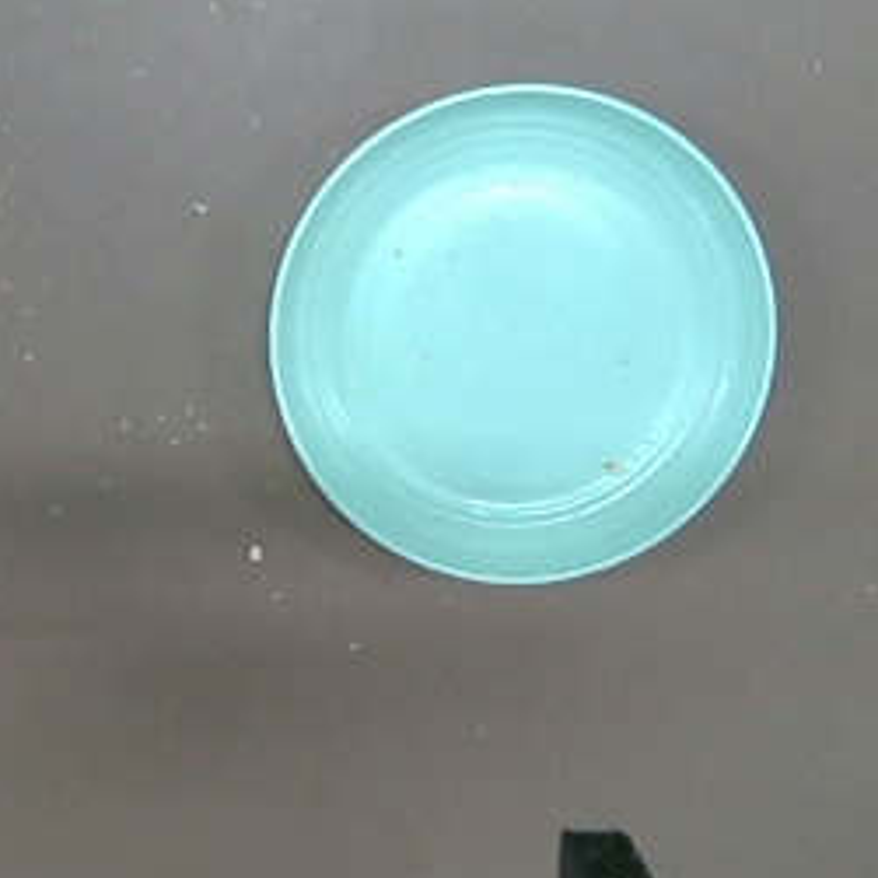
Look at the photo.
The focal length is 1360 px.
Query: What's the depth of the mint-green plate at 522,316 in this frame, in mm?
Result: 548 millimetres
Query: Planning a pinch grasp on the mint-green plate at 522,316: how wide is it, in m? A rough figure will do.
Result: 0.20 metres
